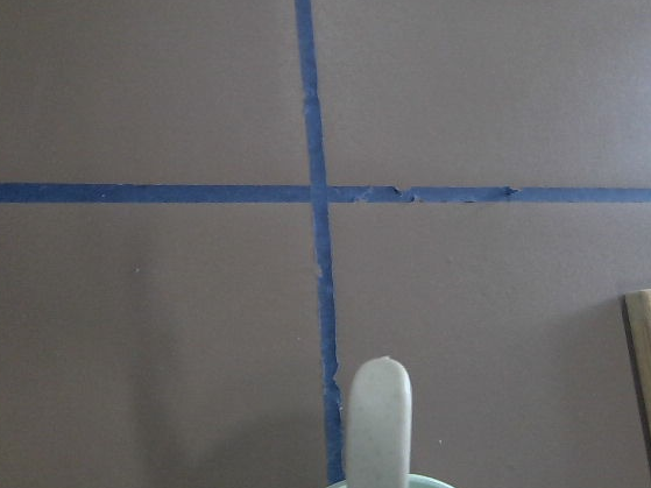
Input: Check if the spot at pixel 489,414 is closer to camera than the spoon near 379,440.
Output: No
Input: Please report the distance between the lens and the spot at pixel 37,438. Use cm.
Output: 24.9 cm
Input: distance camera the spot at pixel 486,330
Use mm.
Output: 325 mm
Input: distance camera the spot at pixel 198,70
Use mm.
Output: 304 mm
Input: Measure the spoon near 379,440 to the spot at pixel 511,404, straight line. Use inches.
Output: 8.8 in
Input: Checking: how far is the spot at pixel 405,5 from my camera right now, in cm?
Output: 35.2 cm
